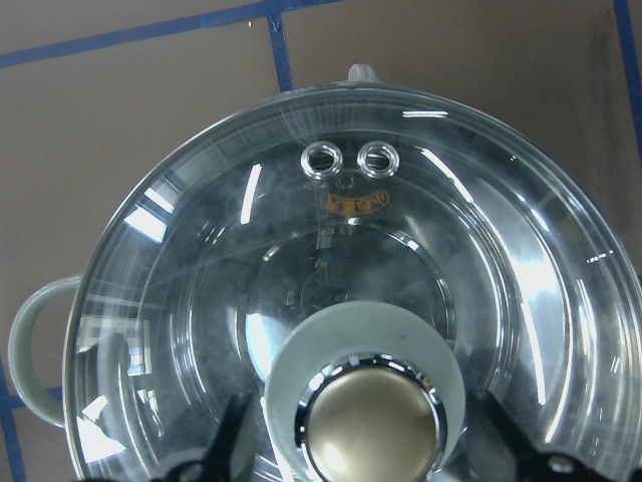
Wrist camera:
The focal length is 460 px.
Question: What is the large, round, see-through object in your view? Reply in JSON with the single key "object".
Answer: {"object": "glass lid"}

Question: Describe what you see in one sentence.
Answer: A round glass lid with a shiny-topped knob fills most of the view, above a brown surface marked with blue lines, with dark gripper fingers at the bottom edge.

Question: quick q: the beige knob @ (372,428) farther from cam than pixel (346,154)? Reply YES or NO.
Answer: NO.

Question: Is it pixel (223,88) or pixel (418,96) that's closer to the camera?
Answer: pixel (418,96)

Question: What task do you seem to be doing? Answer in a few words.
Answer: Handling a lid by its knob

Question: Which is closest to the camera between pixel (566,139) and pixel (139,321)?
Answer: pixel (139,321)

